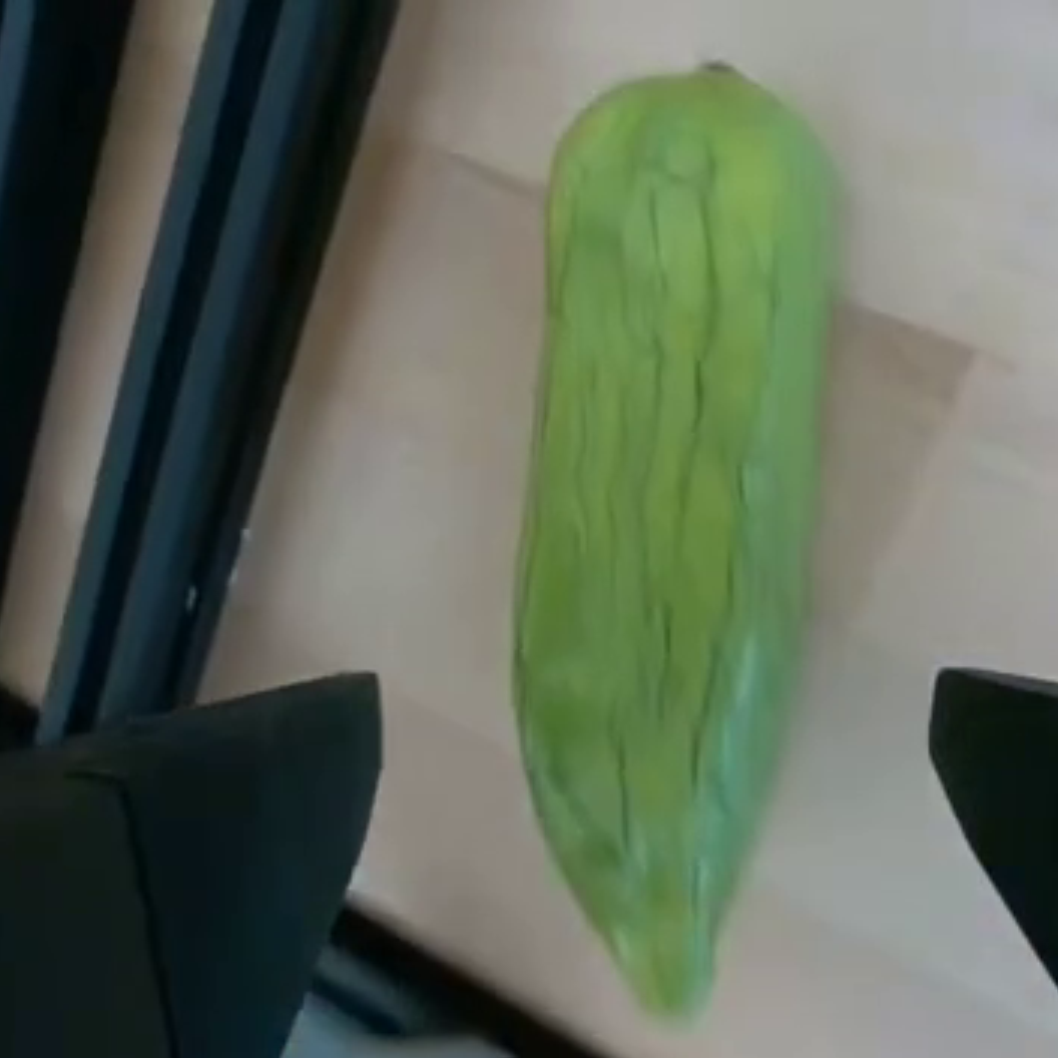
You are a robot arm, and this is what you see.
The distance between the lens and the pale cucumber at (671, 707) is 13.7 centimeters.
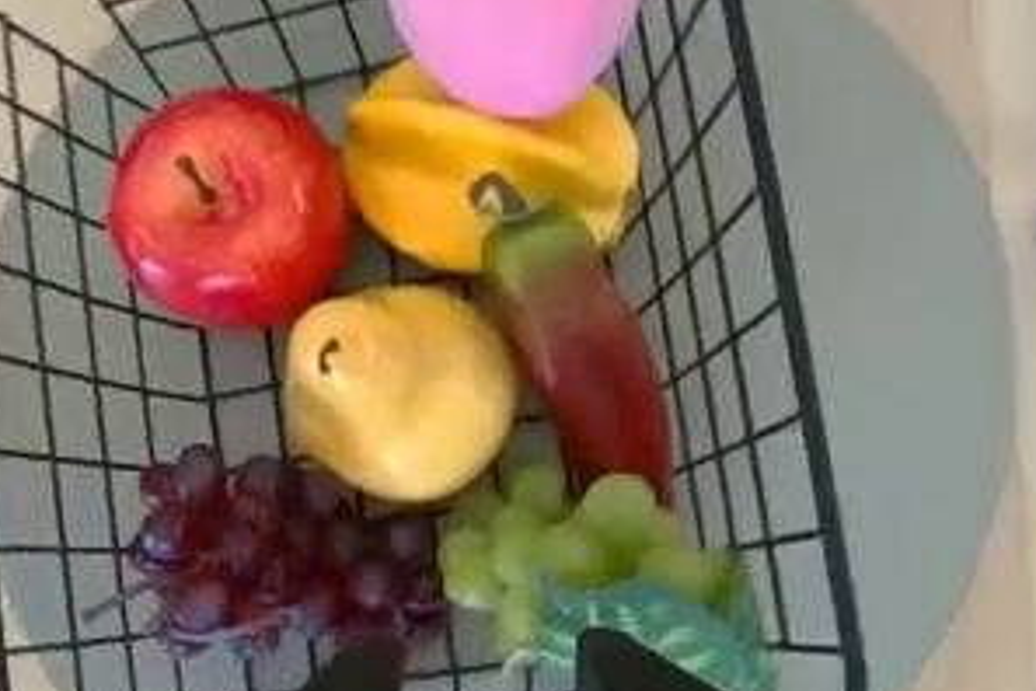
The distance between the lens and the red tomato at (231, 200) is 35.8 centimeters.
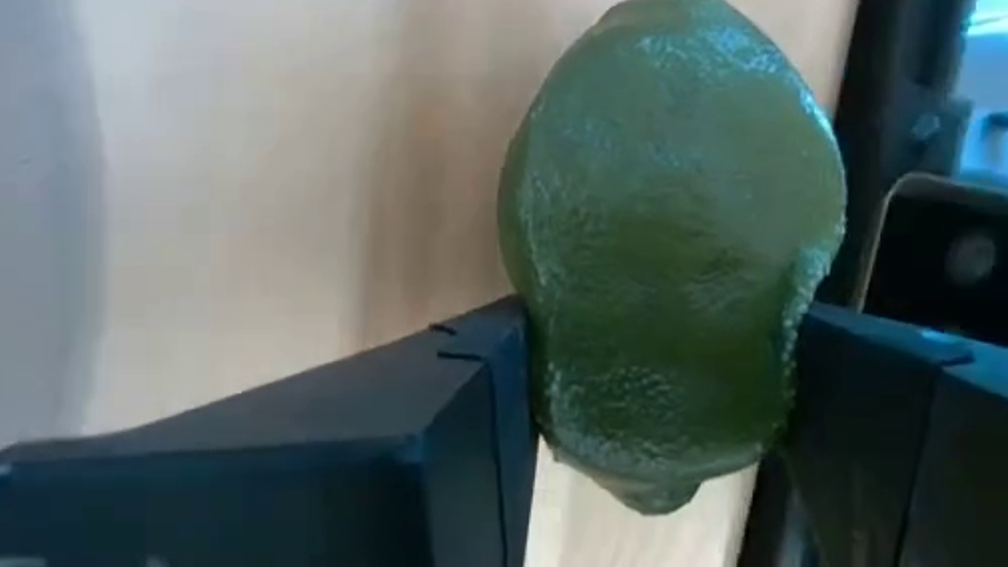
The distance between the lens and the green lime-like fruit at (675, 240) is 8.7 centimeters.
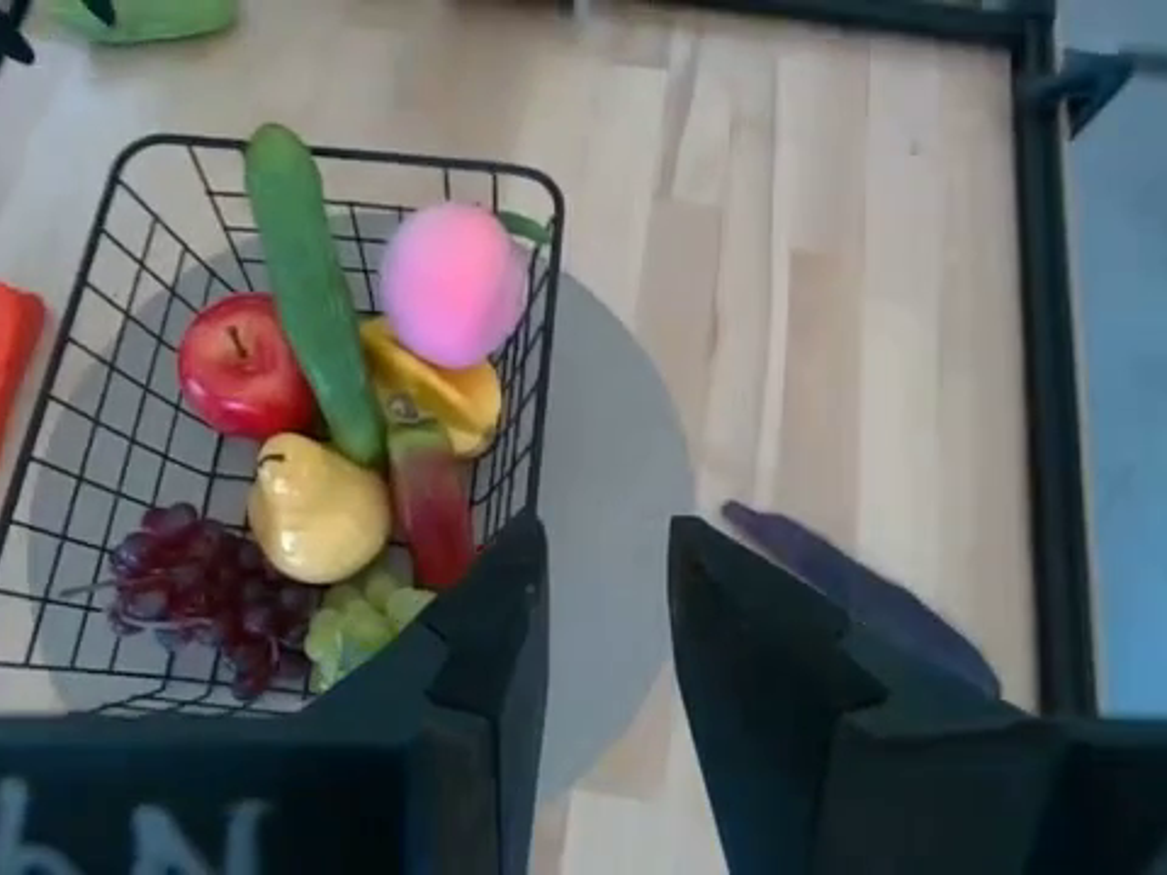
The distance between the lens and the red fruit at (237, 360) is 40.7 centimeters.
